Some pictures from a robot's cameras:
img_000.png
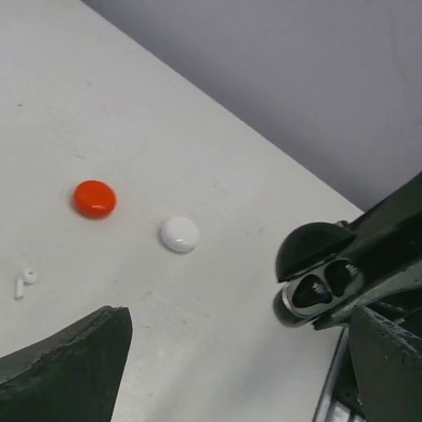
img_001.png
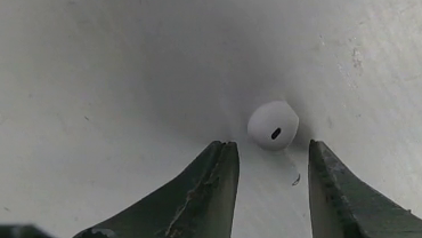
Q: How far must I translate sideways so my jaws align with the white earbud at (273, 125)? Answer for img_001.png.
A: Right 0.001 m
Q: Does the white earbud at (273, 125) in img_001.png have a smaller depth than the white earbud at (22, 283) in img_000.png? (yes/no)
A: Yes
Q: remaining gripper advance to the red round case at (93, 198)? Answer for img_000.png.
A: 0.288 m
